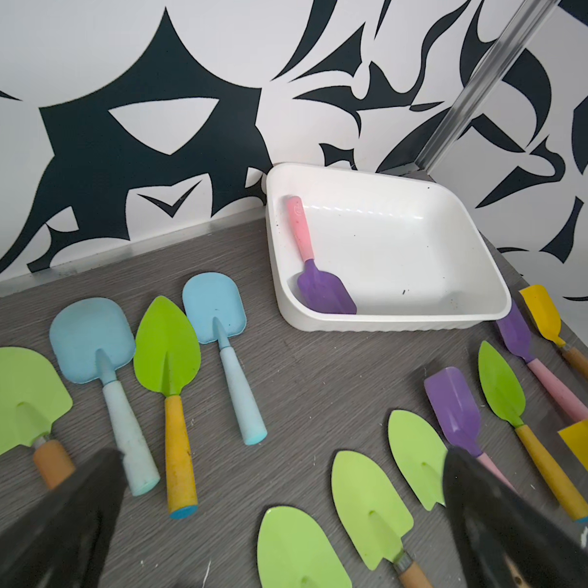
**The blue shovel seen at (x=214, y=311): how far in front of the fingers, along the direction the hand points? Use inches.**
11.3

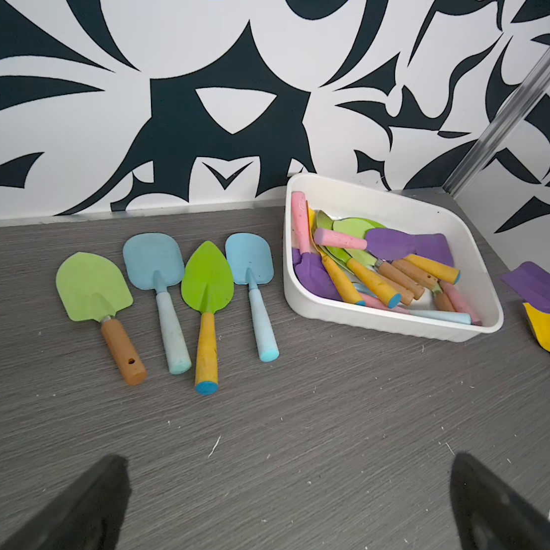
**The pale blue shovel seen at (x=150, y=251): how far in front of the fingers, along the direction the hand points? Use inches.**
14.8

